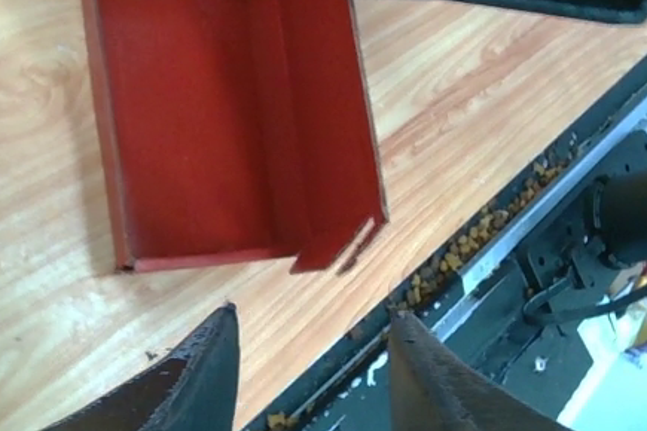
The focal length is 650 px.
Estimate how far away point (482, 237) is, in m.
0.399
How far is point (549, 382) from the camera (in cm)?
40.2
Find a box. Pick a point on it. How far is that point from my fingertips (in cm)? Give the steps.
Where the fingertips would meet: at (313, 323), depth ~ 14.9 cm
Box: at (231, 100), depth ~ 29.5 cm
Forward = object depth - fingertip depth = 29.5 - 14.9 = 14.6 cm
Right of the fingertips ~ -3.9 cm
Down from the fingertips ~ -8.5 cm
Total distance = sqrt(forward**2 + right**2 + down**2) = sqrt(14.6**2 + (-3.9)**2 + (-8.5)**2) = 17.3 cm
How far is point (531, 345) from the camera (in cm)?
39.6
